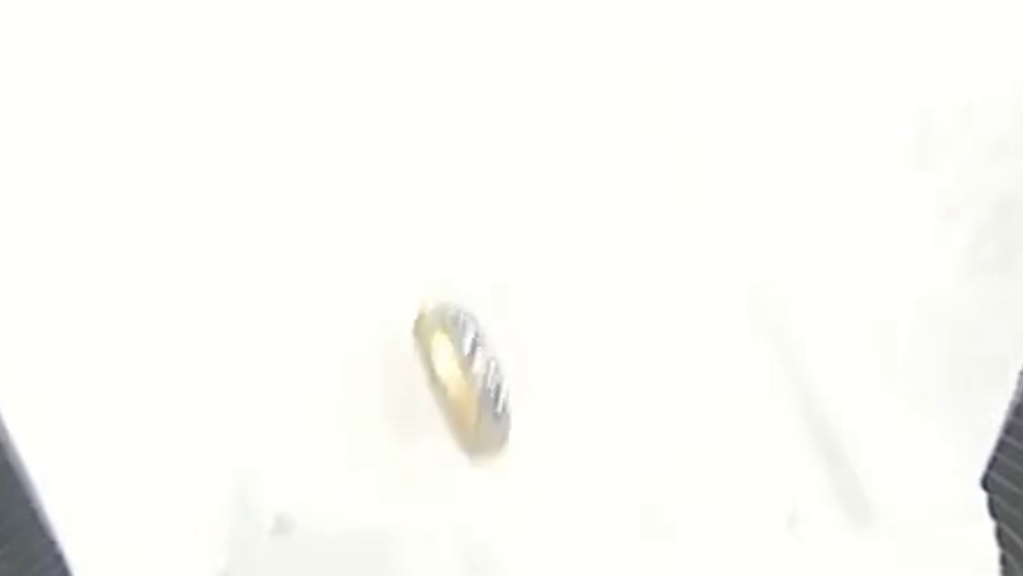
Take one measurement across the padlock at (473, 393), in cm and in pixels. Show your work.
Real size ≈ 4.9 cm
Edge pixels: (433, 301), (499, 451)
Size in pixels = √((499 − 433)² + (451 − 301)²) = 164 px
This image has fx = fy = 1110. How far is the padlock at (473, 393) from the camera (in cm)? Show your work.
Depth = focal length × real size / size in pixels = 1110 × 4.9 / 164 = 33.2 cm
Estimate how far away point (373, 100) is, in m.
0.35
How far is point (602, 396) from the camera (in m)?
0.34
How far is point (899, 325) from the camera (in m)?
0.36
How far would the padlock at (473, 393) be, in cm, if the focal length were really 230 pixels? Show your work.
Depth = focal length × real size / size in pixels = 230 × 4.9 / 164 = 6.9 cm
